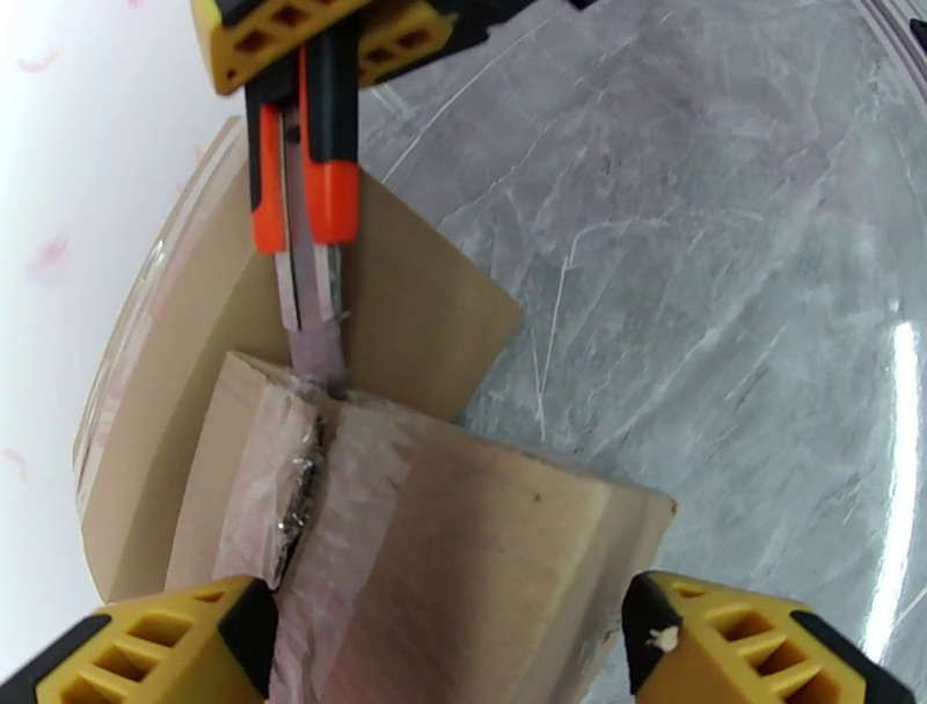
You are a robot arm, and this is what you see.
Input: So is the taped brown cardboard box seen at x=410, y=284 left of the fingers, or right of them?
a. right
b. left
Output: b
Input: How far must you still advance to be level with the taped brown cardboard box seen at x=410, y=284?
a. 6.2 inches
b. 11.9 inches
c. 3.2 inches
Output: a
